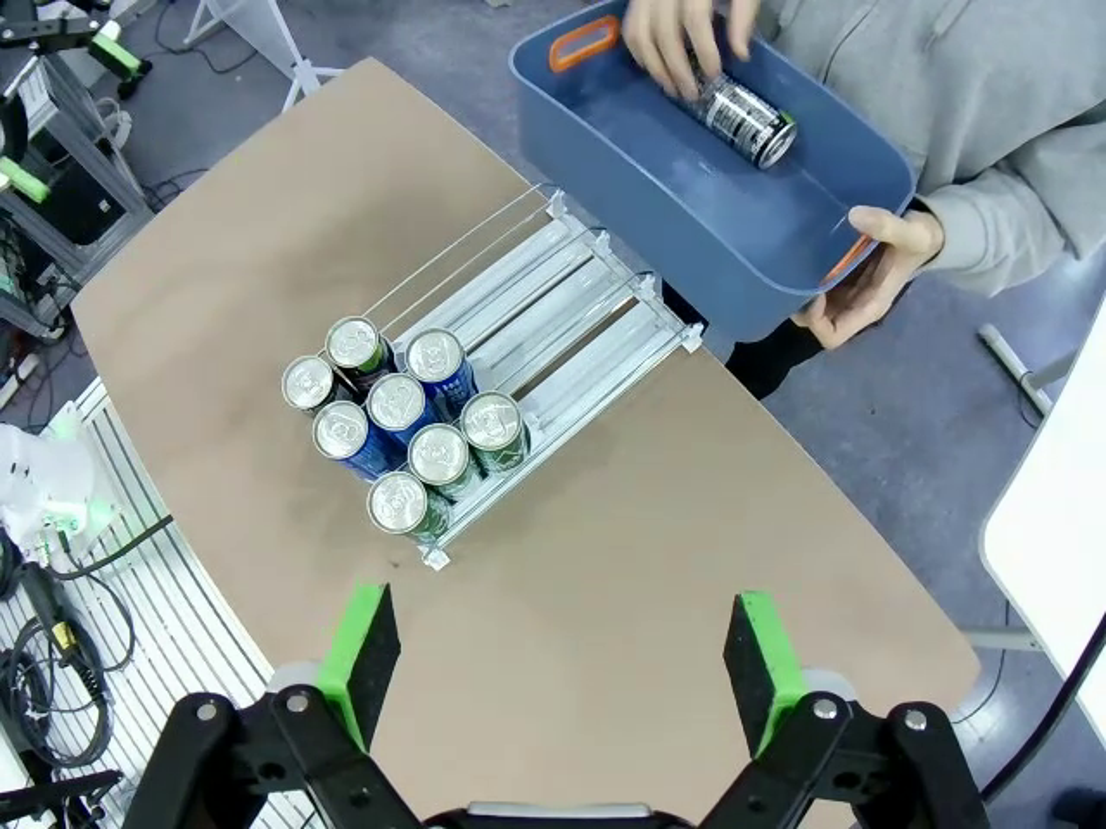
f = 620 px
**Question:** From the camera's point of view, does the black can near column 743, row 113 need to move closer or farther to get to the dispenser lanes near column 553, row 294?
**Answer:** farther

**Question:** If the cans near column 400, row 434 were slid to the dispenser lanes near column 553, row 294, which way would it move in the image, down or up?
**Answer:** up

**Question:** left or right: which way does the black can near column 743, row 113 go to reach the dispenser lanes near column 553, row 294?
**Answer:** left

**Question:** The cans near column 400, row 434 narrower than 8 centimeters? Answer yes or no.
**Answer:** yes

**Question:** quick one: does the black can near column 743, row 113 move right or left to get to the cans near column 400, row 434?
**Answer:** left

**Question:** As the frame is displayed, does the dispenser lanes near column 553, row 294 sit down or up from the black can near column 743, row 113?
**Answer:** down

